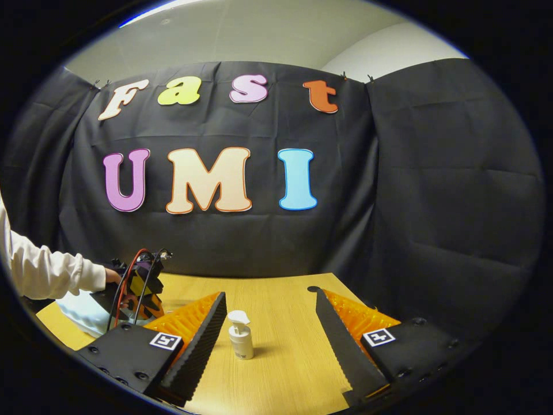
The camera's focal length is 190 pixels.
Compare pixel (332, 116) with the black cloth wall near (421, 219): which one is closer to the camera? Reply in plain English. Answer: The black cloth wall near (421, 219) is closer.
Compare pixel (235, 345) with pixel (231, 278): which one is closer to the camera? Reply in plain English. Answer: Pixel (235, 345) is closer.
Compare pixel (143, 160) with pixel (356, 167): which one is closer to the camera? Reply in plain English. Answer: Pixel (143, 160) is closer.
Quick check: how far is pixel (303, 227) from the black cloth wall near (421, 219)? Answer in centimeters. Reply in plain English. Answer: 54.5 centimetres
Give me the direct distance from pixel (143, 160) to pixel (231, 278). Answer in centimeters. Reply in plain English. Answer: Close to 69.5 centimetres.
